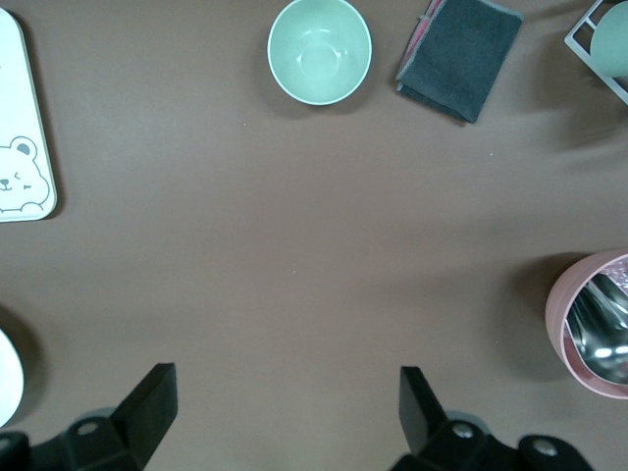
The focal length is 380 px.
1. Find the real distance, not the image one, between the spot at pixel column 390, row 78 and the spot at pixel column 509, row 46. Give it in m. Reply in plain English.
About 0.153 m, straight-line.
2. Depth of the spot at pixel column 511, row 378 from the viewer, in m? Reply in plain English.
Around 0.579 m.
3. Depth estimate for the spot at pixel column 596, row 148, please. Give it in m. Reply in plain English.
The spot at pixel column 596, row 148 sits about 0.512 m away.
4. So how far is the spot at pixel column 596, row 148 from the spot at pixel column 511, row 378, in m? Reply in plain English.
Best guess: 0.354 m.
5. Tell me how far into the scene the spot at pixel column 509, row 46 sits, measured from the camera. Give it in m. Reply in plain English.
Estimated at 0.475 m.
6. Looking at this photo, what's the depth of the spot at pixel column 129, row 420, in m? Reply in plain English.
The spot at pixel column 129, row 420 sits about 0.113 m away.
